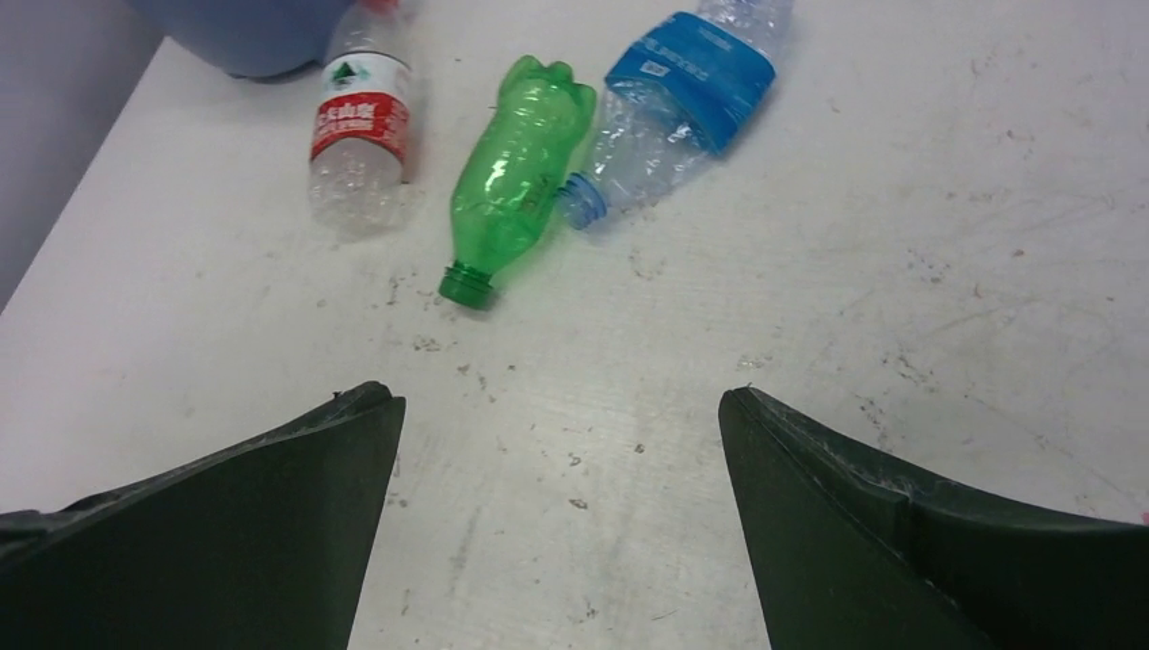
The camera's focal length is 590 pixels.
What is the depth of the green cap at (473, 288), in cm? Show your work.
Actual size ≈ 3.0 cm
Edges: (444, 277), (490, 295)
Apparent size = √((490 − 444)² + (295 − 277)²) = 49 px
Depth = focal length × actual size ÷ apparent size = 590 × 3.0 ÷ 49 = 36.1 cm
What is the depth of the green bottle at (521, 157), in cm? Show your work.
Actual size ≈ 15.8 cm
Edges: (459, 302), (563, 62)
Apparent size = √((563 − 459)² + (302 − 62)²) = 262 px
Depth = focal length × actual size ÷ apparent size = 590 × 15.8 ÷ 262 = 35.6 cm
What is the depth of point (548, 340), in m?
0.362
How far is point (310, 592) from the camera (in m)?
0.100
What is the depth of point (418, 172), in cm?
44.7
